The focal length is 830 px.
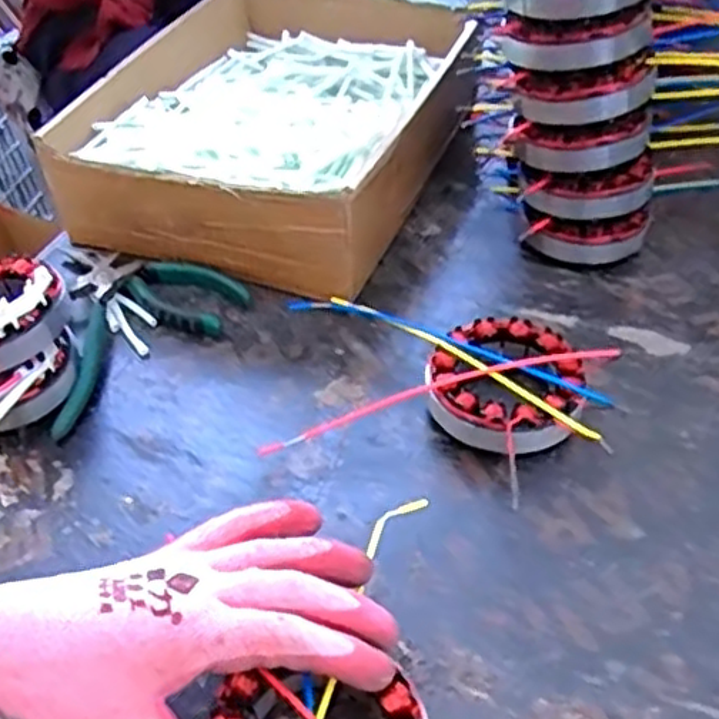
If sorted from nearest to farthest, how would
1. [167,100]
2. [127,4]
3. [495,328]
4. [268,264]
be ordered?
[495,328] < [268,264] < [167,100] < [127,4]

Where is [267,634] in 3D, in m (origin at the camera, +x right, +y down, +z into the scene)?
(-0.036, 0.105, 0.320)

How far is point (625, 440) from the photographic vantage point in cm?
46.6

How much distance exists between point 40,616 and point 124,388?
220 mm

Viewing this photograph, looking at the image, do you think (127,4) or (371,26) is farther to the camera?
(127,4)

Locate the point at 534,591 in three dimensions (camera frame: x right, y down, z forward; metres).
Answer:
(0.083, 0.110, 0.405)

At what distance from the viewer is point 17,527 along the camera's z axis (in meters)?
0.436

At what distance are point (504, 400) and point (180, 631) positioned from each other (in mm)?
218

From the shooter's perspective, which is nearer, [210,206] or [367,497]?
[367,497]

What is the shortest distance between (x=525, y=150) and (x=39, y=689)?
0.414m

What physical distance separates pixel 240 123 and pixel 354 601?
39.4 centimetres

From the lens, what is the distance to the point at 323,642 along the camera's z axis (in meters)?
0.326

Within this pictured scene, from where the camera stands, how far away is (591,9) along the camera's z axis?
0.477 meters

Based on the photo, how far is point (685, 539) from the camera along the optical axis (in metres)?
0.419

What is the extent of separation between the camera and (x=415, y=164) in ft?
1.978

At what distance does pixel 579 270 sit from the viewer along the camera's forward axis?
1.907ft

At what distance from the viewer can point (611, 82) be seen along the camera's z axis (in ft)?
1.639

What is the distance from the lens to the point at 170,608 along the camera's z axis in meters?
0.314

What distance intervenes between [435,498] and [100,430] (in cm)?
20.0

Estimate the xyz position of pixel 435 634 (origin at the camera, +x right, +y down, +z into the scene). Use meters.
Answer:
(0.035, 0.127, 0.389)

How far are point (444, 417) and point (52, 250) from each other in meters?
0.327

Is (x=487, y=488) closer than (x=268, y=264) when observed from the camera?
Yes

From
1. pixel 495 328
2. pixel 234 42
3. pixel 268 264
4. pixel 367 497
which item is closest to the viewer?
pixel 367 497
